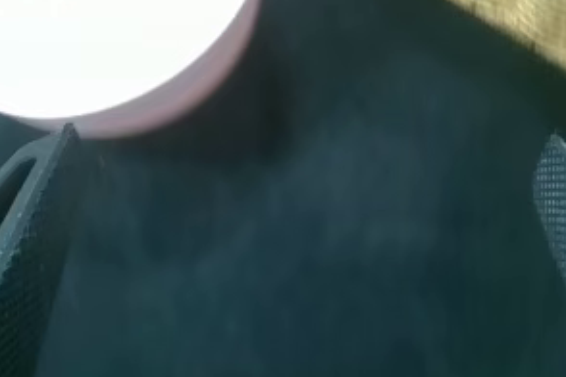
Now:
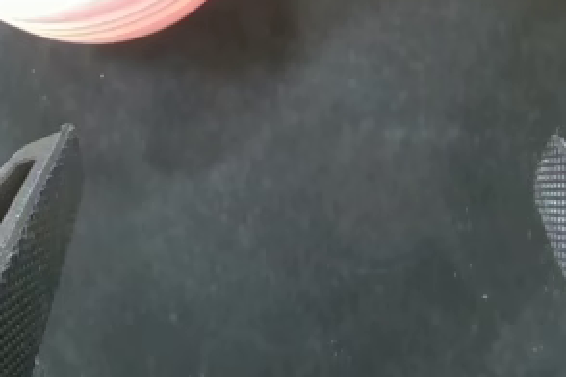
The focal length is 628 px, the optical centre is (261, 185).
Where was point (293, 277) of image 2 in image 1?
[277, 367]
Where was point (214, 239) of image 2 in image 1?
[203, 326]
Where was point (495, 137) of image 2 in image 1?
[468, 240]
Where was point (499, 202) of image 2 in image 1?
[471, 303]
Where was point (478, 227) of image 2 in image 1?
[450, 326]
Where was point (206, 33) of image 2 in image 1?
[202, 125]
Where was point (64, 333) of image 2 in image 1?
out of view
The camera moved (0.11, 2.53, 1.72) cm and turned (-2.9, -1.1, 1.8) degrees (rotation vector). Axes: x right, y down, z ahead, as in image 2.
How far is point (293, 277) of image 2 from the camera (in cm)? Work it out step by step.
Match in image 1: (277, 367)
Lens distortion: small
Without the rotation = (277, 367) rotated by (2.9, 1.1, -1.8) degrees = (294, 332)
Shift in y = 332 - 277 = 55 px
Pixels from centre = 332 - 185 = 147 px
Depth = (focal length * move down - pixels from centre * move ahead) / shift = (628 * 2.53 - 147 * 1.72) / 55 = (1588.84 - 252.84) / 55 = 1336 / 55 = 24.3 cm
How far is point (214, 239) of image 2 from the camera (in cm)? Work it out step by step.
Match in image 1: (203, 326)
Lens distortion: small
Without the rotation = (203, 326) rotated by (2.9, 1.1, -1.8) degrees = (220, 294)
Shift in y = 294 - 239 = 55 px
Pixels from centre = 294 - 185 = 109 px
Depth = (focal length * move down - pixels from centre * move ahead) / shift = (628 * 2.53 - 109 * 1.72) / 55 = (1588.84 - 187.48) / 55 = 1401.36 / 55 = 25.5 cm
